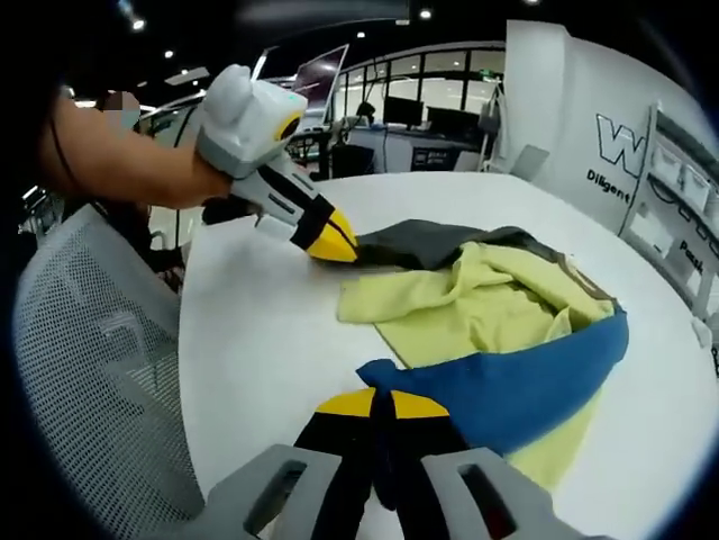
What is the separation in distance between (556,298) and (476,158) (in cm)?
253.1

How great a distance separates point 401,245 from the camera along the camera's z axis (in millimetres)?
286

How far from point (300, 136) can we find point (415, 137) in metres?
1.68

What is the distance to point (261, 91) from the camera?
0.11 metres

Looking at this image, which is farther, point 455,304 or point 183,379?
point 455,304

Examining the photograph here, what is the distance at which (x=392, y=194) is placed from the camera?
1.526ft

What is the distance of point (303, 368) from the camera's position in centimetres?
16.7

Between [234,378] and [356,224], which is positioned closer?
[234,378]

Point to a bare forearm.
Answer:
[118,169]

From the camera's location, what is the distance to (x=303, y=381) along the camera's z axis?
159mm

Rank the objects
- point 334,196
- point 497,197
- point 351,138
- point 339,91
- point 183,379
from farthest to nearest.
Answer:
point 339,91, point 351,138, point 497,197, point 334,196, point 183,379

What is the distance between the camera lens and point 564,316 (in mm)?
183

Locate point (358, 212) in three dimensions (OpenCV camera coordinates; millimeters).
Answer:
(-23, -117, 385)

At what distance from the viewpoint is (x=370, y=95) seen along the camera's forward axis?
4234 millimetres

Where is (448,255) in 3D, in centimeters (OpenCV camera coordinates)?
(8.8, -3.0, 26.3)

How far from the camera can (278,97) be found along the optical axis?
117 millimetres

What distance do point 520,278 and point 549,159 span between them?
2578 millimetres

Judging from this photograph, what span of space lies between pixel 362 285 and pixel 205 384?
17.0 cm
